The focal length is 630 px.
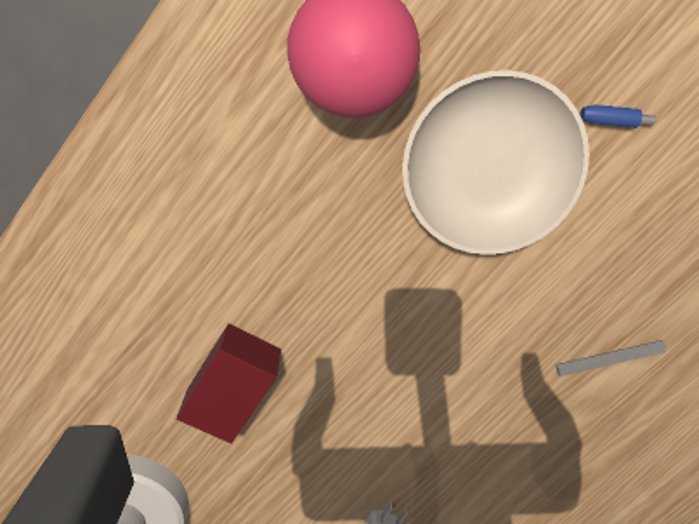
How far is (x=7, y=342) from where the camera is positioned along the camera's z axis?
42.0 cm

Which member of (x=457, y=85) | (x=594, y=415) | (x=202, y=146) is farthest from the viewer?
(x=594, y=415)

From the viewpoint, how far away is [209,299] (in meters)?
0.410

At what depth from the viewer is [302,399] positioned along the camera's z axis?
1.454ft

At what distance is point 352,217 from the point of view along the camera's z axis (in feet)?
1.278

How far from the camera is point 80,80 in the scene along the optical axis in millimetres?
1030

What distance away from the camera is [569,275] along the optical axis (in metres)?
0.408

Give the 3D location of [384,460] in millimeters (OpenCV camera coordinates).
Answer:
(26, 146, 467)

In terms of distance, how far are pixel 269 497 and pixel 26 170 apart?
0.842 m

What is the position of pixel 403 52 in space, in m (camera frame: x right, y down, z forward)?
(0.025, -0.098, 0.295)

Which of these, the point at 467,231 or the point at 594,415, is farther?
the point at 594,415

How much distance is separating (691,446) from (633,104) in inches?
10.67

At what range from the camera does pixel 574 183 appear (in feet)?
1.185

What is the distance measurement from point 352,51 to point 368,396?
246 mm

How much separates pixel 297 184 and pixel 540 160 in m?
0.146

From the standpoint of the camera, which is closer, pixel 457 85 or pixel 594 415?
pixel 457 85

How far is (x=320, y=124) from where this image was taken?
36.6 centimetres

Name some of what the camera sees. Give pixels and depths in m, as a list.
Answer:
- block (229, 384): 0.396 m
- ball (352, 49): 0.286 m
- plug (616, 117): 0.355 m
- bowl (495, 162): 0.372 m
